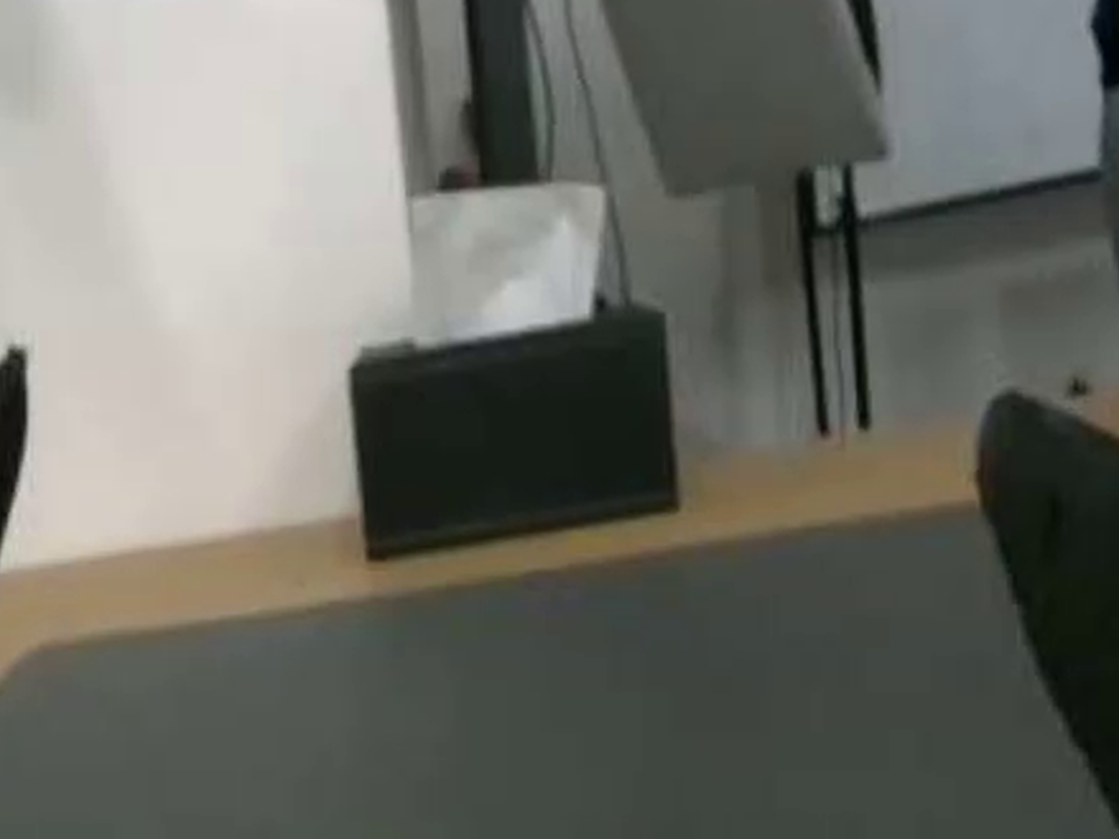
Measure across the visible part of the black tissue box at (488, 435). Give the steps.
Physical size ≈ 19.3 cm
Edge pixels: (358, 457), (668, 405)
Size in pixels = √((668 - 358)² + (457 - 405)²) = 314 px
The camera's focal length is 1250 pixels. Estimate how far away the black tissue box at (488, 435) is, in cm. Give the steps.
Distance from the camera = focal length · physical size / size in pixels = 1250 · 19.3 / 314 = 76.8 cm
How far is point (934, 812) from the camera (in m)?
0.368
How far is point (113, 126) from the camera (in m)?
0.938
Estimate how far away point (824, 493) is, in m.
0.731
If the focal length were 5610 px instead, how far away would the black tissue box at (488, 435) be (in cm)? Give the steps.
Distance from the camera = focal length · physical size / size in pixels = 5610 · 19.3 / 314 = 344.8 cm
